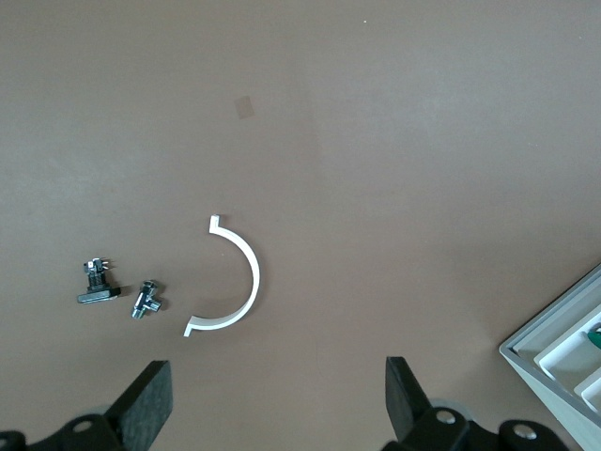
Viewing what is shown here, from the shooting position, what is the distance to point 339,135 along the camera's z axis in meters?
0.544

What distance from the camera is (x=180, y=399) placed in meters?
0.592

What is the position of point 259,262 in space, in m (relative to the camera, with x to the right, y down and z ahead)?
(-0.068, 0.051, 0.566)

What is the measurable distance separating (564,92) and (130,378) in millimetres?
811

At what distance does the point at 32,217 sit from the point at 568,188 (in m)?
0.827

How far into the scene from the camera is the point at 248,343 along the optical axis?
1.912 ft

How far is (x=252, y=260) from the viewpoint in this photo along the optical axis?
0.554 m

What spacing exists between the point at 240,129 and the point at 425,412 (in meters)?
0.492

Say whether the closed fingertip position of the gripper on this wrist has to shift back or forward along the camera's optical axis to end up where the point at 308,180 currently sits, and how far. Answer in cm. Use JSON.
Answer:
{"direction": "forward", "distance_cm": 38.7}

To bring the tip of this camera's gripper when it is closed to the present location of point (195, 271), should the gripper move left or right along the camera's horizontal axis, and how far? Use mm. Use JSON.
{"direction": "left", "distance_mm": 157}

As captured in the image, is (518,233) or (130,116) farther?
(518,233)

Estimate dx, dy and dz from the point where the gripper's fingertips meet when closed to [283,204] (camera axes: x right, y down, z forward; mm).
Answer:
(-21, -101, 391)

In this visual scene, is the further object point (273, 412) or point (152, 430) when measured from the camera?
point (273, 412)

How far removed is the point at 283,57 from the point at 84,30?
284 mm

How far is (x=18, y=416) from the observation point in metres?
0.588

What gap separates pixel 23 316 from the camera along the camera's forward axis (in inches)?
22.29

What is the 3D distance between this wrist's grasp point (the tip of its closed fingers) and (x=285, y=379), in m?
0.466

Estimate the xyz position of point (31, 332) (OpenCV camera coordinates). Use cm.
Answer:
(-43.0, 16.2, 57.0)

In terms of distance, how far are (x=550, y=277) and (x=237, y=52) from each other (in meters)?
0.601

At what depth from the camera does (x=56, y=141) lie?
1.748 feet

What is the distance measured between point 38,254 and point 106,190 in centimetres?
14.8

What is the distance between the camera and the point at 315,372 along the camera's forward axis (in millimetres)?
592

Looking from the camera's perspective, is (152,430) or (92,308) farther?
(92,308)

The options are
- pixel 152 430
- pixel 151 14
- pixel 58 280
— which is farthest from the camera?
pixel 58 280

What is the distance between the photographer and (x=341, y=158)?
0.548 m

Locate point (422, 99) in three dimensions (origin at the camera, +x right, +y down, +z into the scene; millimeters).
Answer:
(177, -194, 540)

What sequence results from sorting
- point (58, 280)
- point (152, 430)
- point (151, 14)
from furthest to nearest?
point (58, 280), point (151, 14), point (152, 430)
